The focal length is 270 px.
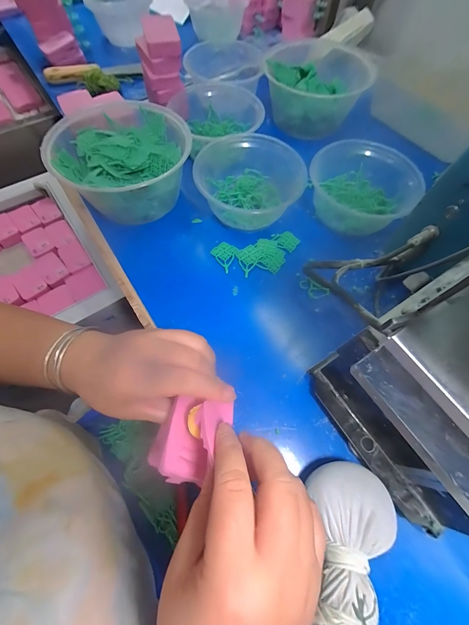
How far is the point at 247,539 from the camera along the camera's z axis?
0.118 m

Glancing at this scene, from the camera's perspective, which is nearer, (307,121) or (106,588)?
(106,588)

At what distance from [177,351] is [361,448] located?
18.4 cm

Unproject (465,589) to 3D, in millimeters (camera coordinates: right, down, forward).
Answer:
(181, 217, 208)

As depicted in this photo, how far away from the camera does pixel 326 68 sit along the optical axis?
49.8 cm

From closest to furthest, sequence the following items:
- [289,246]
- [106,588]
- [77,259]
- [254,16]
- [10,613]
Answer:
1. [10,613]
2. [106,588]
3. [289,246]
4. [77,259]
5. [254,16]

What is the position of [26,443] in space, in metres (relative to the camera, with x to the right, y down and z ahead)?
(-0.149, 0.094, 0.189)

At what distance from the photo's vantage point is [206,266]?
456mm

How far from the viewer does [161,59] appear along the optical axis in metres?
0.373

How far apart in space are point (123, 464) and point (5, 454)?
213mm

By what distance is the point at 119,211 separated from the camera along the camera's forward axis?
0.331 m

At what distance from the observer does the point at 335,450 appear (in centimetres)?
24.6

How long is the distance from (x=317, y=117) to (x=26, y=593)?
584 millimetres

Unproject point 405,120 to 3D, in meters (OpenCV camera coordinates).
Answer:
(0.299, -0.336, 0.464)

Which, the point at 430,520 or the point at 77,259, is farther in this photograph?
the point at 77,259

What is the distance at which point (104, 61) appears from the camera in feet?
1.797

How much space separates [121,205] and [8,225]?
42.0cm

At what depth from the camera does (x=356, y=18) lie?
0.501 m

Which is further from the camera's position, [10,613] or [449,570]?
[449,570]

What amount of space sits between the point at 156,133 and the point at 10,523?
41.1cm

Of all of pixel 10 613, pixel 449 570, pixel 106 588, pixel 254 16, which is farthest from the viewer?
pixel 254 16

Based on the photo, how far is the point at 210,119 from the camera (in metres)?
0.424

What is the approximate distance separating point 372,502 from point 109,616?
0.187 meters
